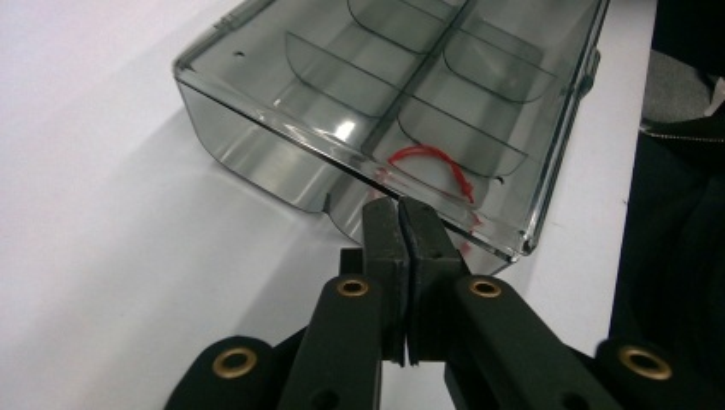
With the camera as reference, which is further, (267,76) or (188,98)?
(267,76)

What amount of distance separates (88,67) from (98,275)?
0.107 metres

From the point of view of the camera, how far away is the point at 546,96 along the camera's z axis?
0.613 feet

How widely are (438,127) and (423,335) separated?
13.2 centimetres

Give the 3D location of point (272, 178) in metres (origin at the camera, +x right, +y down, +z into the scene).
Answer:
(-0.034, -0.010, 0.144)

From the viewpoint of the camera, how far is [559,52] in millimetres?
216

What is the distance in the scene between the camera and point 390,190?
96 millimetres

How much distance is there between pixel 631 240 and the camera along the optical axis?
0.243 metres

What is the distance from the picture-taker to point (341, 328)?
61 mm

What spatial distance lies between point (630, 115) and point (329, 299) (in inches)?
9.35

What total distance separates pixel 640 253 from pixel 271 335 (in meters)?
0.239

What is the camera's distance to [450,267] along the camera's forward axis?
0.246 feet

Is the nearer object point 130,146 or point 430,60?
point 130,146

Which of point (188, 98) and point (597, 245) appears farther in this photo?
point (597, 245)

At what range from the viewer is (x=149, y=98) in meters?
0.172

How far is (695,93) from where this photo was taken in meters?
1.339

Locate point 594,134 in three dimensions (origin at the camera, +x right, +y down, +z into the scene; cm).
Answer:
(13.2, -4.0, 20.8)
